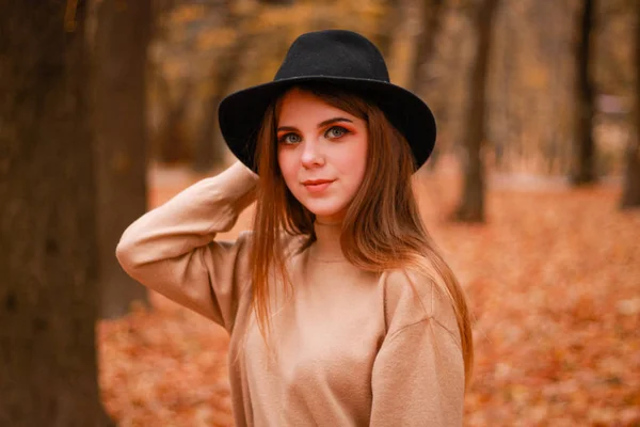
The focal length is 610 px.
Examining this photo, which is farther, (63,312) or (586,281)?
(586,281)

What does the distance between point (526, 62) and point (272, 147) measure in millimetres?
29146

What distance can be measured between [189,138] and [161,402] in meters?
25.5

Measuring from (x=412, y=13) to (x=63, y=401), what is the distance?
16.7m

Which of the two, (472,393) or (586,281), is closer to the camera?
(472,393)

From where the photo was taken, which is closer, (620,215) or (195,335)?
(195,335)

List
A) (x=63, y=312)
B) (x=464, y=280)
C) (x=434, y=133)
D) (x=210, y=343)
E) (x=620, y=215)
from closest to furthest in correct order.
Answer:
(x=434, y=133) → (x=63, y=312) → (x=210, y=343) → (x=464, y=280) → (x=620, y=215)

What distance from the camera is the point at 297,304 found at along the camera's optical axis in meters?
1.98

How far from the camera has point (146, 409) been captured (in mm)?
4715

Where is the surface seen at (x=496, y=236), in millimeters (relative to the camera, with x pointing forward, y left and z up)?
(11305, -3282, -426)

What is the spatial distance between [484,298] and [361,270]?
5926 mm

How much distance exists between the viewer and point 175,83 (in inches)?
874

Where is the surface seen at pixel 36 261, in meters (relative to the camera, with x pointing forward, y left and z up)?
(3.29, 1.53, -0.26)

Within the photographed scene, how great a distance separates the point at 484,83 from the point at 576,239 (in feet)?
12.9

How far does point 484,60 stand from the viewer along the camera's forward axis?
12172mm

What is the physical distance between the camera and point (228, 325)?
220 centimetres

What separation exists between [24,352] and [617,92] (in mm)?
21451

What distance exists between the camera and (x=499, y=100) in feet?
102

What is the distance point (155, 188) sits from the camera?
800 inches

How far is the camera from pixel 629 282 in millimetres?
7227

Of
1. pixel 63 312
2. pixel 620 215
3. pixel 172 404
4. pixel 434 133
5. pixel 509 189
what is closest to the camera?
pixel 434 133

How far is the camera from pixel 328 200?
1901mm

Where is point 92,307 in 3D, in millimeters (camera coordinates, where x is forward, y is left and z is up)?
(3580, 1341, -556)
